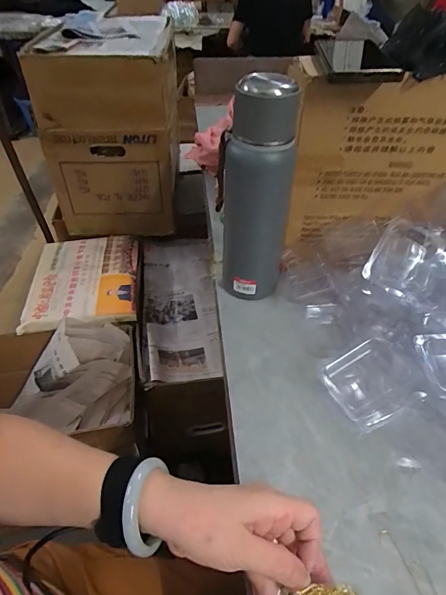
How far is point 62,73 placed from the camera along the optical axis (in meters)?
0.87

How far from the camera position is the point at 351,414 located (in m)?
0.42

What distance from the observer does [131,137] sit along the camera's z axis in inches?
38.54

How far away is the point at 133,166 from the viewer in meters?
1.05

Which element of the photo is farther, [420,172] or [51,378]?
[51,378]

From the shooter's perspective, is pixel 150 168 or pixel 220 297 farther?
pixel 150 168

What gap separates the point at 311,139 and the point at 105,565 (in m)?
0.57

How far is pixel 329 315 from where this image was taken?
518 millimetres

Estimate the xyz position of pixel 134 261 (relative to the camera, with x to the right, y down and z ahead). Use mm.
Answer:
(-254, -105, 1083)

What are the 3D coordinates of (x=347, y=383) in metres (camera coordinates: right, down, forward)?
(0.145, 0.100, 0.437)

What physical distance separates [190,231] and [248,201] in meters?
0.87

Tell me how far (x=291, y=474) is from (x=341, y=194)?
37.2 cm

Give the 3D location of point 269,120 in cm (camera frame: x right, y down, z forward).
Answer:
(4.7, -18.0, 38.4)

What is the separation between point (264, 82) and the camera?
378 millimetres

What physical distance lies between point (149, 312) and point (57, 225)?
49.4cm

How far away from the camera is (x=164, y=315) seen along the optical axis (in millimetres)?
1033

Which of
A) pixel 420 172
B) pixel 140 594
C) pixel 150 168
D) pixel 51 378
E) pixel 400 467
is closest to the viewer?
pixel 400 467

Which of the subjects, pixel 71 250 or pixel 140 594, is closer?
pixel 140 594

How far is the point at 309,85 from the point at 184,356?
660 mm

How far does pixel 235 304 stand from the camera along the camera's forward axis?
550mm

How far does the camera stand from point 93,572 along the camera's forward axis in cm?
43.0

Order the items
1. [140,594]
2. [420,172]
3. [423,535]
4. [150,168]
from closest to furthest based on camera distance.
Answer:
1. [423,535]
2. [140,594]
3. [420,172]
4. [150,168]

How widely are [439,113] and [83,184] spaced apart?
915 mm
